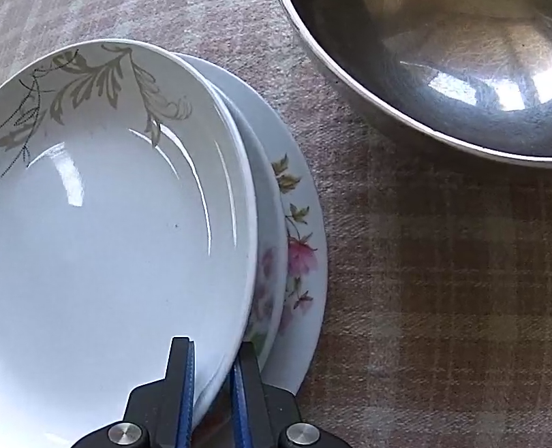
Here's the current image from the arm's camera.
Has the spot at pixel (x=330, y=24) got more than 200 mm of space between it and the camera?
nope
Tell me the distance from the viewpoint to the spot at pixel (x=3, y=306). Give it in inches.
Its depth is about 6.5 in.
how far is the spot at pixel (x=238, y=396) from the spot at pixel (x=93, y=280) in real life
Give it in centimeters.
Estimated: 9.3 cm.
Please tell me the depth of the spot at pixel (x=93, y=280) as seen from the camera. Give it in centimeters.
I'd say 15.6 cm.
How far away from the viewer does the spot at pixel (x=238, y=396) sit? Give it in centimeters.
The spot at pixel (x=238, y=396) sits about 9.2 cm away.
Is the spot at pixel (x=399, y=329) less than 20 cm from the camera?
yep
